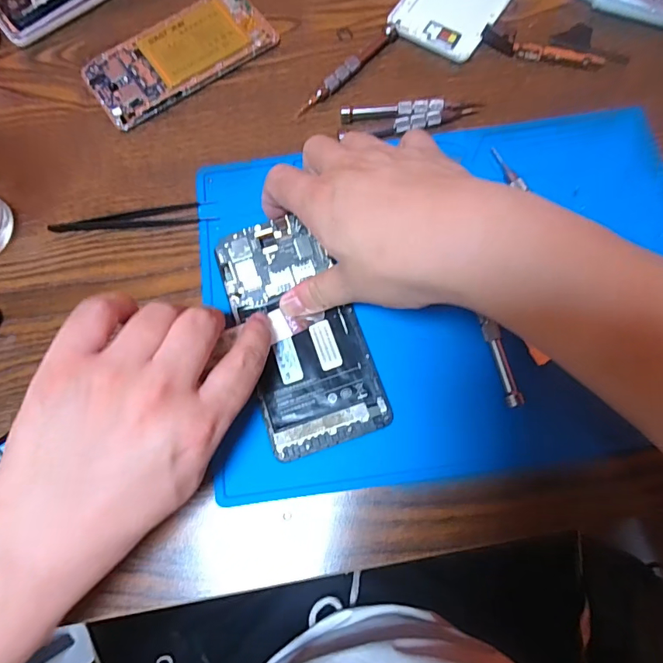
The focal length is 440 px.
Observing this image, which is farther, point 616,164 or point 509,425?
point 616,164

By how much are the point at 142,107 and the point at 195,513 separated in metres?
0.288

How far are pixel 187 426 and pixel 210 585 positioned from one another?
0.110 meters

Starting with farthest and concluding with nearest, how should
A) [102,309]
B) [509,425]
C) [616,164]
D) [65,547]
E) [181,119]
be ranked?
1. [181,119]
2. [616,164]
3. [509,425]
4. [102,309]
5. [65,547]

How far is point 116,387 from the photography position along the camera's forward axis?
0.653 feet

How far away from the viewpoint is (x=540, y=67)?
0.332 meters

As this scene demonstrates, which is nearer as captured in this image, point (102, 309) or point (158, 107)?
point (102, 309)

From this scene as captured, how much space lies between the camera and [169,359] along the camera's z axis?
0.696 feet

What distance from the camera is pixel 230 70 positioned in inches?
13.49

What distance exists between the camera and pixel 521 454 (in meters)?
0.246

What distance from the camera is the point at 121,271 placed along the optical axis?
1.000 feet

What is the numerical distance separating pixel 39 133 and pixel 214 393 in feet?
0.889

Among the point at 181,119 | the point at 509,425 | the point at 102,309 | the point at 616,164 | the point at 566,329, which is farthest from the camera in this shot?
the point at 181,119

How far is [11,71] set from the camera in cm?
36.0

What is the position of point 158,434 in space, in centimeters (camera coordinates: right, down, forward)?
(-7.7, 4.6, 20.0)

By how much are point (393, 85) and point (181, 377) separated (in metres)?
0.267

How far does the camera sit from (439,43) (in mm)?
337

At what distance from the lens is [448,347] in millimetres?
274

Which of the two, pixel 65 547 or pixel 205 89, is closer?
pixel 65 547

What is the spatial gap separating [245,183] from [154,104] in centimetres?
9.9

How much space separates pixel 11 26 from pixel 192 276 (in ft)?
0.863

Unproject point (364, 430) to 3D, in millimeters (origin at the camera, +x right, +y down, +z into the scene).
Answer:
(20, 59, 261)

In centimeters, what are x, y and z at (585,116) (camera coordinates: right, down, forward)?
(18.4, -15.6, 31.6)
